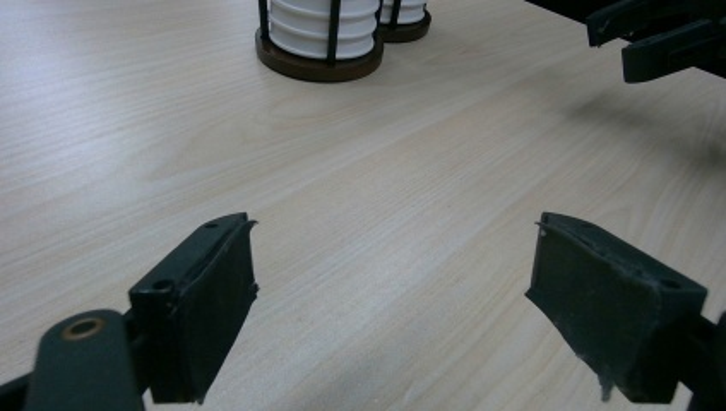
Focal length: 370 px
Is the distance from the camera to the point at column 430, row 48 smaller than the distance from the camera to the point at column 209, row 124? no
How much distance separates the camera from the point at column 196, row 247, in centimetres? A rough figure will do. ~8 cm
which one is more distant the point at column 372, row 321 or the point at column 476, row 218 the point at column 476, row 218
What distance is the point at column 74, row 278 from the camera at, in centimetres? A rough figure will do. ~15 cm
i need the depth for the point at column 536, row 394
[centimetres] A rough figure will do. ~14 cm
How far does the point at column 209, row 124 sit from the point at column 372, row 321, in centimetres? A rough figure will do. ~16 cm
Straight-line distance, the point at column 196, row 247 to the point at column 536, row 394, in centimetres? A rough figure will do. ~14 cm
